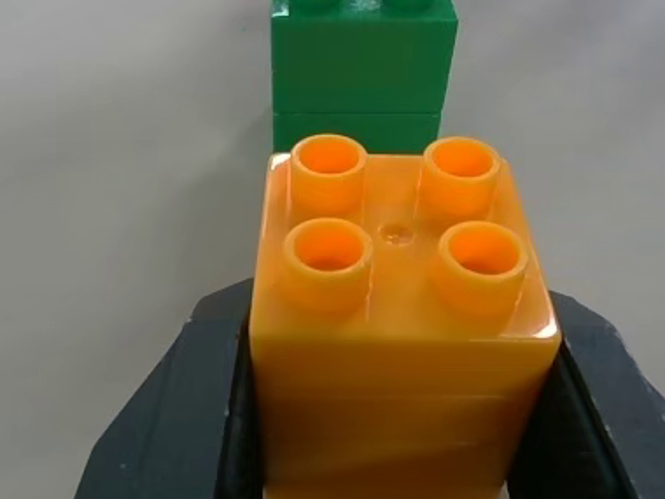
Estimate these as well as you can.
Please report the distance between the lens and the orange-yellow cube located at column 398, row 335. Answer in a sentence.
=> In camera coordinates, the orange-yellow cube located at column 398, row 335 has a depth of 69 mm.
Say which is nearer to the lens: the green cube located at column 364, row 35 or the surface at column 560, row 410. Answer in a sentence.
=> Comparing how far the green cube located at column 364, row 35 and the surface at column 560, row 410 are from the camera, the nearer is the surface at column 560, row 410.
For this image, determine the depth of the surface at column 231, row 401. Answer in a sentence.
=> The distance between the lens and the surface at column 231, row 401 is 67 mm.
